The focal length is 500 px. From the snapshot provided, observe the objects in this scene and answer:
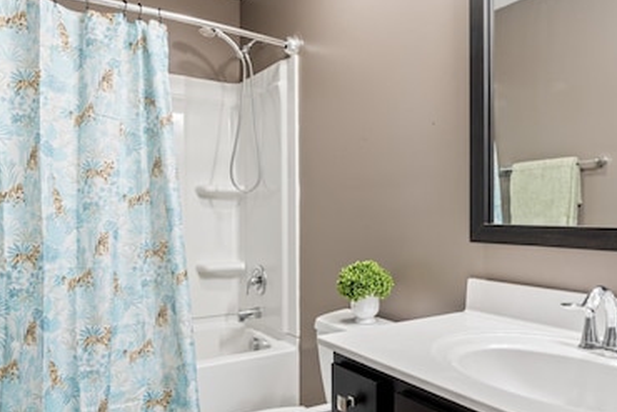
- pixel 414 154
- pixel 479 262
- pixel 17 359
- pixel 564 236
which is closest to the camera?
pixel 564 236

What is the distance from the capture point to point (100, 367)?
6.85ft

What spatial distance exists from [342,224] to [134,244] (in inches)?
36.2

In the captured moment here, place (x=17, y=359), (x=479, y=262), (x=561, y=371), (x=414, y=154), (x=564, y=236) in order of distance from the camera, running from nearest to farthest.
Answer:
(x=561, y=371), (x=564, y=236), (x=479, y=262), (x=414, y=154), (x=17, y=359)

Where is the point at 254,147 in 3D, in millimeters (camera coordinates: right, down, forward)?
(-292, -324, 2812)

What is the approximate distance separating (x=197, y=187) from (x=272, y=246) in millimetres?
624

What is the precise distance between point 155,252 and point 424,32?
58.1 inches

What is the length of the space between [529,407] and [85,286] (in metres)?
1.87

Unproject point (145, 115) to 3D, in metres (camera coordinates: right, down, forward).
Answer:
(-0.72, -0.40, 2.31)

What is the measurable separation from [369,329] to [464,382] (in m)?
0.40

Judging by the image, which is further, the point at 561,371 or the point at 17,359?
the point at 17,359

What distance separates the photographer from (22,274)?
202 centimetres

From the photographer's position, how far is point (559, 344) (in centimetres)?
105

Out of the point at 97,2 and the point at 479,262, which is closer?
the point at 479,262

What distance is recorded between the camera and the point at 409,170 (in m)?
1.70

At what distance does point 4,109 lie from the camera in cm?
204

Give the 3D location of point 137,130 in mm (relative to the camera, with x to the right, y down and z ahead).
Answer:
(-744, -329, 2266)

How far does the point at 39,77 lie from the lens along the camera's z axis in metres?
2.08

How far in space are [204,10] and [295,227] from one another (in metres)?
1.44

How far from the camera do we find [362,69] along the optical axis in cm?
195

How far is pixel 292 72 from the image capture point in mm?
2411

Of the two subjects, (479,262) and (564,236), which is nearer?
(564,236)

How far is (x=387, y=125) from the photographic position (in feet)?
5.93
